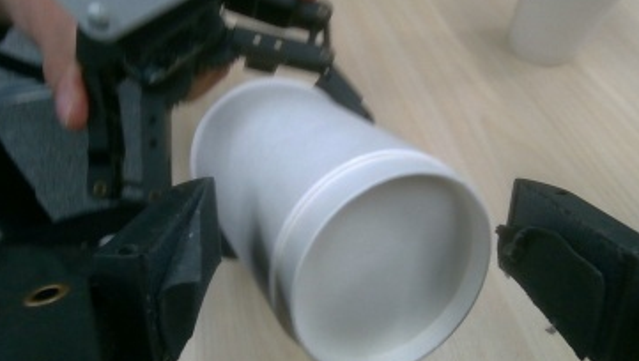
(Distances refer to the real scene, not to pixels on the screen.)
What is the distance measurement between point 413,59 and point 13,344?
1.125ft

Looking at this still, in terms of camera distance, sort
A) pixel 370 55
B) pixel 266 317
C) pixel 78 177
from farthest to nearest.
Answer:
pixel 78 177 > pixel 370 55 > pixel 266 317

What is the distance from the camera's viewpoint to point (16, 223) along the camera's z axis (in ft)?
1.491

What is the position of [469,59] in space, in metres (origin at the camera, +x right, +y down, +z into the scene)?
(0.136, -0.110, 0.342)

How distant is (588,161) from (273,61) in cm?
24.5

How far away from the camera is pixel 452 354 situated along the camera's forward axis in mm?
210

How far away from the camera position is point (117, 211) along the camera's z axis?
1.453ft

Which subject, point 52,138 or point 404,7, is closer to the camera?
point 404,7

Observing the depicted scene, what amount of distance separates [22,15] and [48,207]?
3.176ft

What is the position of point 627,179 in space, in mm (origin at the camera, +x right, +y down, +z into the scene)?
(221, -1, 270)

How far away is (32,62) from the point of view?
1.159 metres

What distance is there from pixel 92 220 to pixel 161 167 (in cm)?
33.2

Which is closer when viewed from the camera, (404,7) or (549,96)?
(549,96)

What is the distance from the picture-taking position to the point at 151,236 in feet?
0.223

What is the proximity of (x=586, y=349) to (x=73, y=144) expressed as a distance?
1.251 m

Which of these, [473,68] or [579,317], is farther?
[473,68]

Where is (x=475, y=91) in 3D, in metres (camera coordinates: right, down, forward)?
(0.131, -0.075, 0.320)

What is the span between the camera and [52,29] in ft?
0.546

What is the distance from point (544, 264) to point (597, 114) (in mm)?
294

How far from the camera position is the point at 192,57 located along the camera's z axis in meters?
0.163

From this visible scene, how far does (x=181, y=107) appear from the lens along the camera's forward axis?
0.312 metres

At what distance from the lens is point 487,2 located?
0.390 meters

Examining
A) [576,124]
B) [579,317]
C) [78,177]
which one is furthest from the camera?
[78,177]
